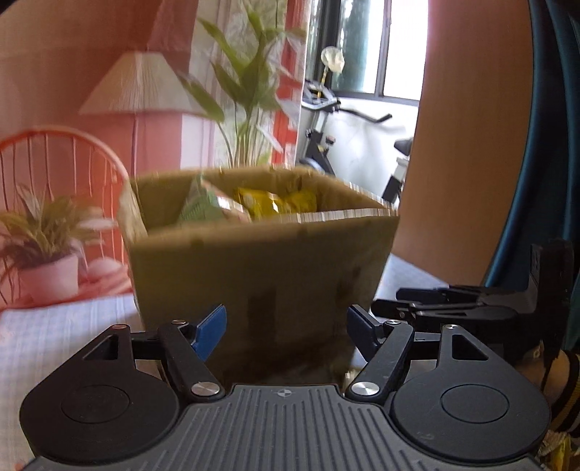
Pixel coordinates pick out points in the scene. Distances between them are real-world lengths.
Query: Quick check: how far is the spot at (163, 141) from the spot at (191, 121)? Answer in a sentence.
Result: The vector from the spot at (163, 141) to the spot at (191, 121) has a length of 7.8 cm.
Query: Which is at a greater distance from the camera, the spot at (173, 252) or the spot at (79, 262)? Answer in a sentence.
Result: In terms of distance to the camera, between the spot at (173, 252) and the spot at (79, 262) the larger belongs to the spot at (79, 262).
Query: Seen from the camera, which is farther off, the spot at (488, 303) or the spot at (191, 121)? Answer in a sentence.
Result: For the spot at (488, 303) versus the spot at (191, 121), the deeper object is the spot at (191, 121).
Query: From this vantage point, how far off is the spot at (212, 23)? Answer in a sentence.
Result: The camera sees the spot at (212, 23) at a depth of 42.1 cm.
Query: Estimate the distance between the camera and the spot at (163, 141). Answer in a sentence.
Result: Relative to the camera, the spot at (163, 141) sits at a depth of 48.4 cm.
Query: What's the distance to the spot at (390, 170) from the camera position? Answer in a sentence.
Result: Relative to the camera, the spot at (390, 170) sits at a depth of 134.5 cm.
